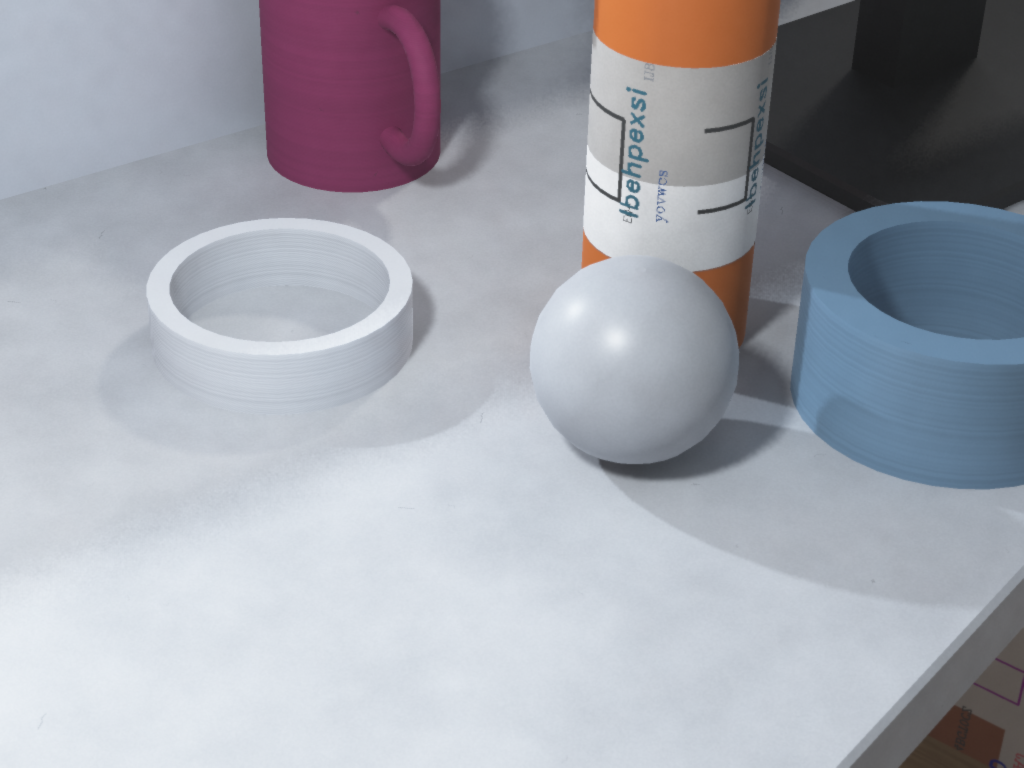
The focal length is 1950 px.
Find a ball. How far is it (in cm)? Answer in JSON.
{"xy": [634, 359], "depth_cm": 59.1}
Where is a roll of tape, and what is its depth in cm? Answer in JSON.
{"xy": [287, 364], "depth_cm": 64.1}
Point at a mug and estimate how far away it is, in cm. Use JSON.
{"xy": [351, 91], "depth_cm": 75.7}
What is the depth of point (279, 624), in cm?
56.5
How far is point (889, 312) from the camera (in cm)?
69.2
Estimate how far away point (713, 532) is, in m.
0.60
